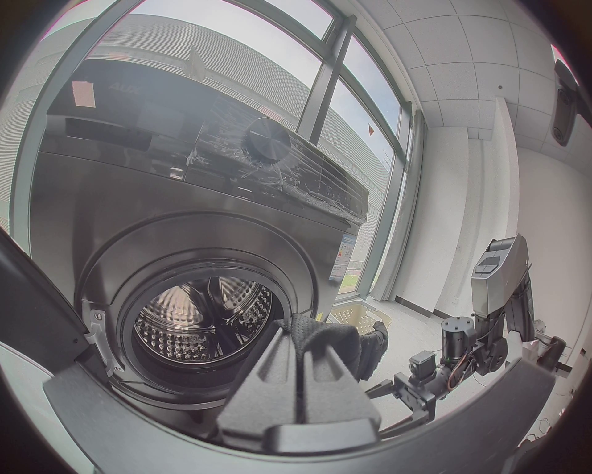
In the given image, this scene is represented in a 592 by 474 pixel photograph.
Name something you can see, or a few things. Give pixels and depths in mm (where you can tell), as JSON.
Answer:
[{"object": "pinched cloth", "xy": [319, 336]}, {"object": "drum", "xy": [196, 317], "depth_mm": 490}]

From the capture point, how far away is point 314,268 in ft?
1.053

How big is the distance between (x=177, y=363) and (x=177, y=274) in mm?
284

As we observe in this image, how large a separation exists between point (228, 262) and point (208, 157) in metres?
0.136

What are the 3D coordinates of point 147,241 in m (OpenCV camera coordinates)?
(-0.169, 0.006, 0.143)

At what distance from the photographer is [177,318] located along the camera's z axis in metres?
0.443

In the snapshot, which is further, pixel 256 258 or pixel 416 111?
pixel 416 111

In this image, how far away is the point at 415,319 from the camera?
154.2cm

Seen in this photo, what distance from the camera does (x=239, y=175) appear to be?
18.1cm

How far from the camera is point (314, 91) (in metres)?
0.878

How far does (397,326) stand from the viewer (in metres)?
1.335

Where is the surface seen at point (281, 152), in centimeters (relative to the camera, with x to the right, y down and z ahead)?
(-2.0, -11.4, 20.4)

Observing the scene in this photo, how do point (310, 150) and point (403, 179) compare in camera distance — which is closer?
point (310, 150)

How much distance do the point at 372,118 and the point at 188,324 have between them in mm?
2146

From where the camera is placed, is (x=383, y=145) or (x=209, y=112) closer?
(x=209, y=112)

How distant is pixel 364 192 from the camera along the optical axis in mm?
373

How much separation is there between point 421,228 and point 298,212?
2351 millimetres

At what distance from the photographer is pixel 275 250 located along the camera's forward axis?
0.255 metres
